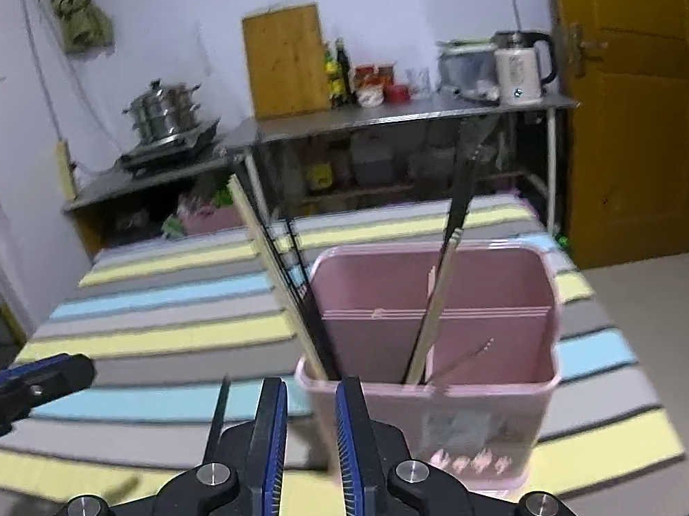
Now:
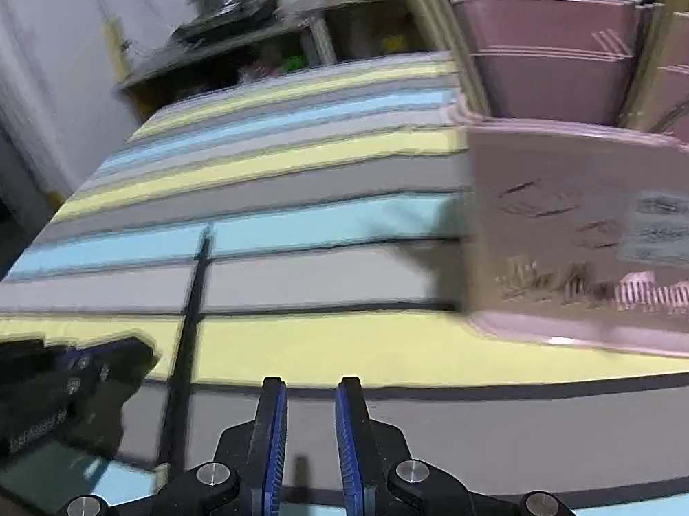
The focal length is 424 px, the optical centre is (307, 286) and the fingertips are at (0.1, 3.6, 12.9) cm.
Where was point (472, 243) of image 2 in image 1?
[323, 439]
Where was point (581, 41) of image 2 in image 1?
[405, 291]
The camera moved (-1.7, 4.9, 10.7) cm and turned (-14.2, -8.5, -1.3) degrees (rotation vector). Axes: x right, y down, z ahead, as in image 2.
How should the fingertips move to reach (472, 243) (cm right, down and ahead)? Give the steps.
Same point in image 1: (323, 439)
Lens distortion: too large to triangulate
Depth by eye ≈ 16.3 cm
Right of the camera ≈ 6.7 cm
Down from the camera ≈ -1.8 cm
From the fingertips = (right, down, depth) − fingertips = (6.7, -1.8, 16.3) − (0.1, 3.6, 12.9) = (6.6, -5.4, 3.4) cm
If I closed now, would that point be between the fingertips? no
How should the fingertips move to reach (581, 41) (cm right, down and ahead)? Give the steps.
Same point in image 1: (405, 291)
Lens distortion: too large to triangulate
Depth by eye ≈ 14.4 cm
Right of the camera ≈ 13.0 cm
Down from the camera ≈ -11.6 cm
From the fingertips = (right, down, depth) − fingertips = (13.0, -11.6, 14.4) − (0.1, 3.6, 12.9) = (12.9, -15.2, 1.5) cm
If I closed now, would that point be between the fingertips? no
